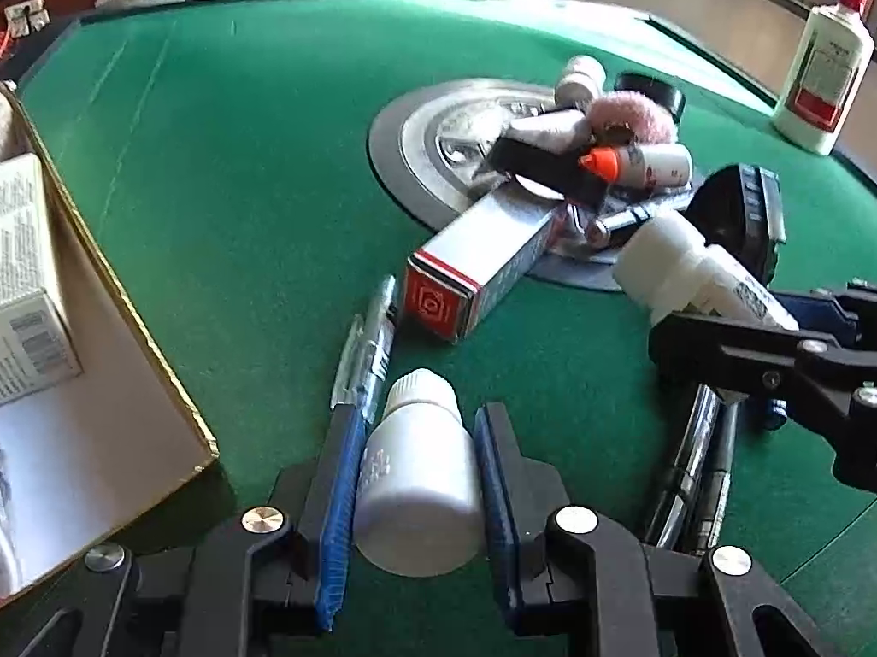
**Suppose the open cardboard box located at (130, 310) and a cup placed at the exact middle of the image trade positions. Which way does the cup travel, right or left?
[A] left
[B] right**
A

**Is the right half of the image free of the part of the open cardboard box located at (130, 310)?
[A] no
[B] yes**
B

